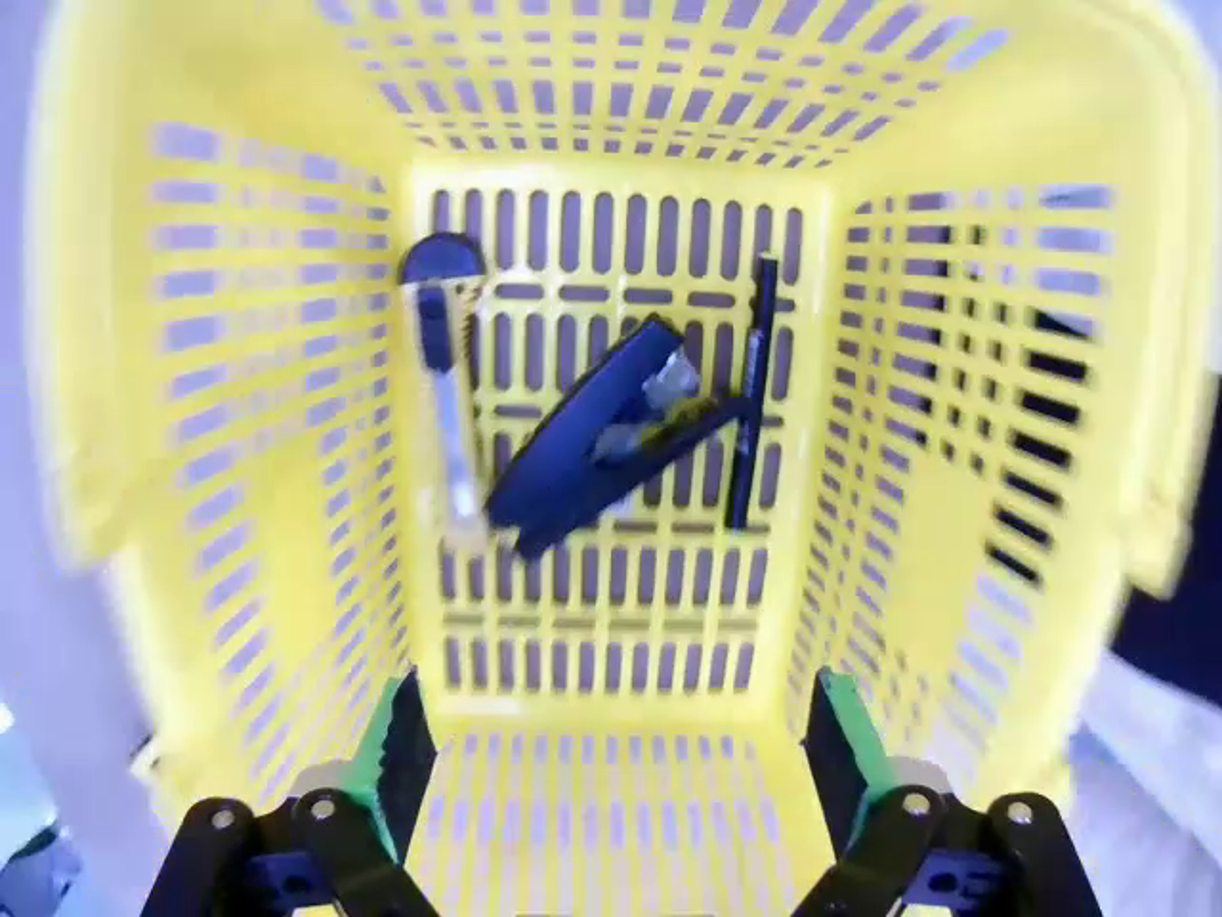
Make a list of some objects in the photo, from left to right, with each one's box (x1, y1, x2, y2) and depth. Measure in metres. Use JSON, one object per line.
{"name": "yellow plastic basket", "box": [29, 0, 1218, 915], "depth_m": 0.181}
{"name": "black stapler", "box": [487, 315, 752, 560], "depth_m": 0.295}
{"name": "black pen", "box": [726, 258, 779, 529], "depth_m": 0.283}

